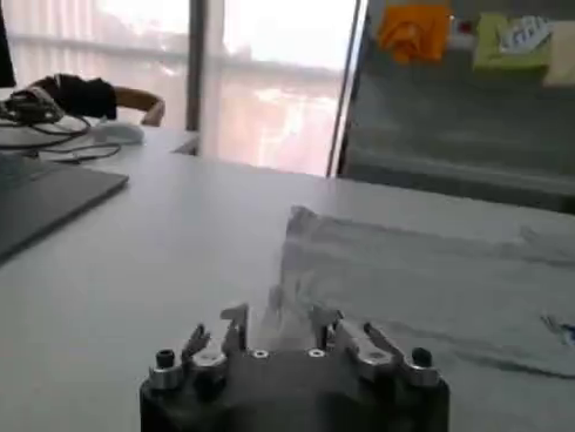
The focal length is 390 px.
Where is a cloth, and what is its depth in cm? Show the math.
Location: (414, 28)
Endpoints: (378, 34), (447, 34)
Span in pixels = 447 - 378 = 69 px
Real span ≈ 18.6 cm
Depth = focal length × real span / span in pixels = 390 × 18.6 / 69 = 105.1 cm
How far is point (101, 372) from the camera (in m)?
0.258
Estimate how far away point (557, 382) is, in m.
0.294
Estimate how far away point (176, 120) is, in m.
1.961
